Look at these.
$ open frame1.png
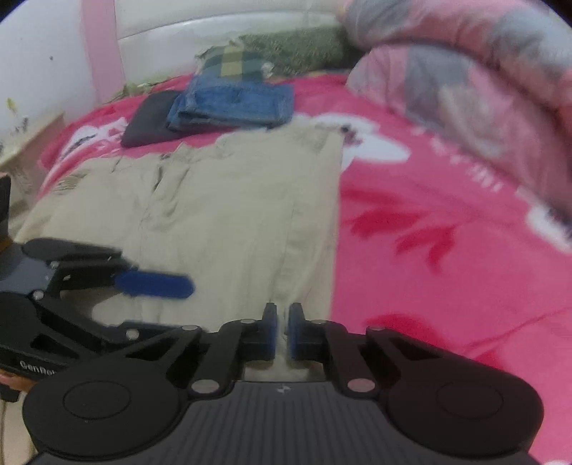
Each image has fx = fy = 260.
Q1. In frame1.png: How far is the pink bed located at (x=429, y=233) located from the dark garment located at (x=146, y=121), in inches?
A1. About 17.1 in.

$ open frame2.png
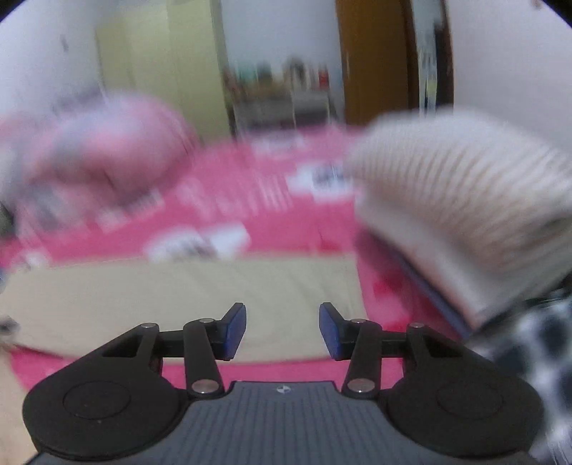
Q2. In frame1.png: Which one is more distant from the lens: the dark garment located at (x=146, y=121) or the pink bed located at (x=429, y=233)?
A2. The dark garment.

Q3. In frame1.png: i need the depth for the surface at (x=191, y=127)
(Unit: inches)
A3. About 14.4 in.

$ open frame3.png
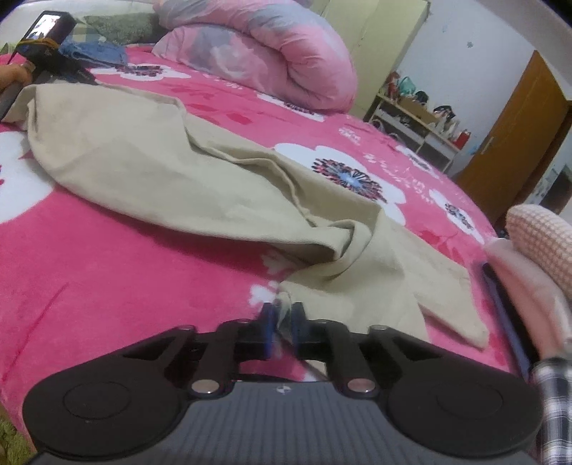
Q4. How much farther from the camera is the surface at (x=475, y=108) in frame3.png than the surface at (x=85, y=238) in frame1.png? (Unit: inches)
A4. 59.8 in.

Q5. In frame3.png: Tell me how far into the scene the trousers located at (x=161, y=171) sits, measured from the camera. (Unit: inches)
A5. About 7.3 in.

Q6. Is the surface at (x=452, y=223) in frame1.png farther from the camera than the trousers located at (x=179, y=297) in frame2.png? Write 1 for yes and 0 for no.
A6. 0

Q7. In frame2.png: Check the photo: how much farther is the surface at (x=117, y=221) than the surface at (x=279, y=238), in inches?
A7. About 6.1 in.

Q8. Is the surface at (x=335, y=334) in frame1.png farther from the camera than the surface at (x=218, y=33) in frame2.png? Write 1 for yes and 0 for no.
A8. 0

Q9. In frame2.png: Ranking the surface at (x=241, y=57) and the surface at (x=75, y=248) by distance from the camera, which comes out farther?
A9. The surface at (x=241, y=57).

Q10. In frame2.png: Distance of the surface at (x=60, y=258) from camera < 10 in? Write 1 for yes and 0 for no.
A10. 0

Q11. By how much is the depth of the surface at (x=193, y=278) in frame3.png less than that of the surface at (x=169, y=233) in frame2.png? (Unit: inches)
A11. 13.2 in.

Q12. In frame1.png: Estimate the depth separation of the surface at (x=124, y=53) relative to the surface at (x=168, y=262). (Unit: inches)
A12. About 15.1 in.

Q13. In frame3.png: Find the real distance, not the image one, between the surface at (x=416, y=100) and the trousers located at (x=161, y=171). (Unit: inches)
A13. About 90.1 in.

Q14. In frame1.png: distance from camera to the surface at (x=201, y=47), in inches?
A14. About 25.5 in.

